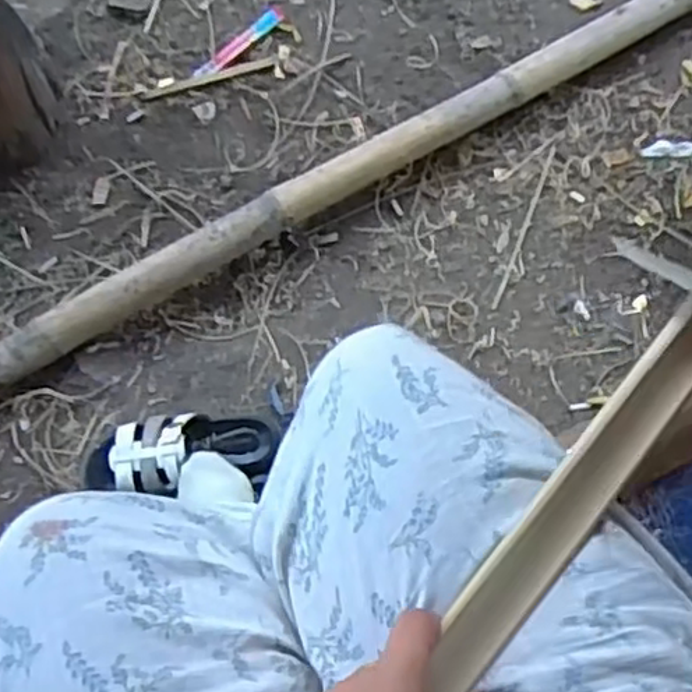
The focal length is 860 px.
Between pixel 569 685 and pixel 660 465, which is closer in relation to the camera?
pixel 569 685

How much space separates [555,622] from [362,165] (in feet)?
2.967

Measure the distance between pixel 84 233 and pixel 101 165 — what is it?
0.357 feet

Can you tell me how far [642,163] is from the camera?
124.6 centimetres

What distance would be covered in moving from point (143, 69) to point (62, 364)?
0.474 meters

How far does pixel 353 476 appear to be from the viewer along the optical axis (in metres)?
0.424

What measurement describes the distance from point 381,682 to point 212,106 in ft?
3.603

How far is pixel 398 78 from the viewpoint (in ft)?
4.274

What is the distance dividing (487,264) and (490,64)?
0.311 metres

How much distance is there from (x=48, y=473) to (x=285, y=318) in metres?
0.371

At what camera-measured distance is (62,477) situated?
3.617ft

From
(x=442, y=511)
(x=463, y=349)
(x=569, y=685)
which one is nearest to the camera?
(x=569, y=685)

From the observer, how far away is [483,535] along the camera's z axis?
39.5cm

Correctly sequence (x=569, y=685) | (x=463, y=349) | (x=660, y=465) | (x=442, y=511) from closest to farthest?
(x=569, y=685), (x=442, y=511), (x=660, y=465), (x=463, y=349)

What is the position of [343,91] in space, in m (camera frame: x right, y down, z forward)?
(-0.002, -0.365, 1.299)

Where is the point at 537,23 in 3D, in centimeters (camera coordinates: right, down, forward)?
(28.5, -47.2, 132.6)

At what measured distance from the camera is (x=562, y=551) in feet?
1.299

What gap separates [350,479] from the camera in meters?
0.424

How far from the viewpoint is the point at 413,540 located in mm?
399

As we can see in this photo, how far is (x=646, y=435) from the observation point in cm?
41.0

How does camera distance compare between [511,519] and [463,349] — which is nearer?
[511,519]

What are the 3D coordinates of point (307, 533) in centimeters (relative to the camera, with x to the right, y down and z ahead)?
(-2.0, 9.8, 43.9)

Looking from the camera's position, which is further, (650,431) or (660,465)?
(660,465)
